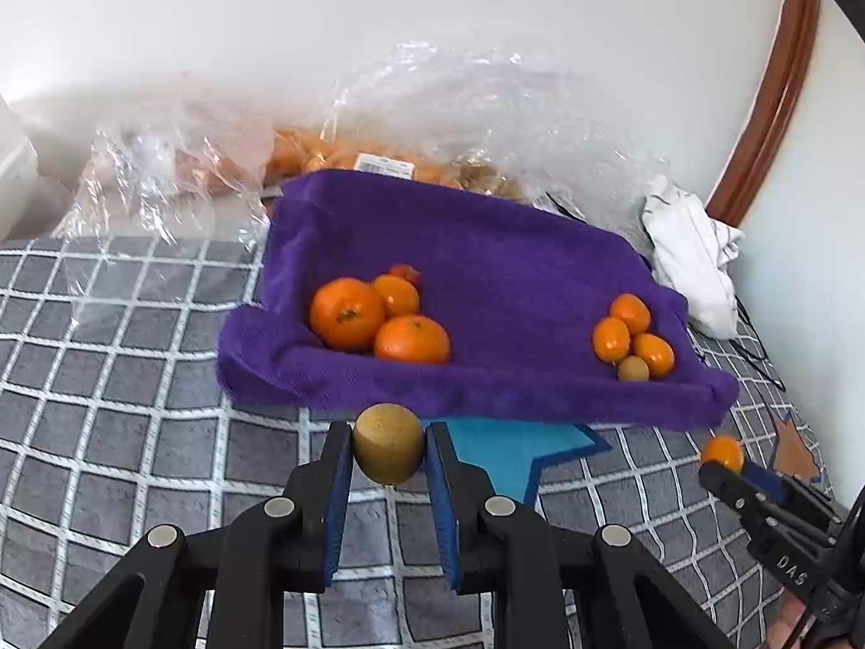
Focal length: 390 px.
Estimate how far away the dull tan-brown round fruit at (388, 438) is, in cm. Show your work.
True size ≈ 2.5 cm
Opposite edges: (388, 403), (388, 485)
Apparent size = 485 - 403 = 82 px
Distance = focal length × true size / apparent size = 390 × 2.5 / 82 = 11.9 cm
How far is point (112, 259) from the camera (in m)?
0.23
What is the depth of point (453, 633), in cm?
13.6
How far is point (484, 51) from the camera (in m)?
0.29
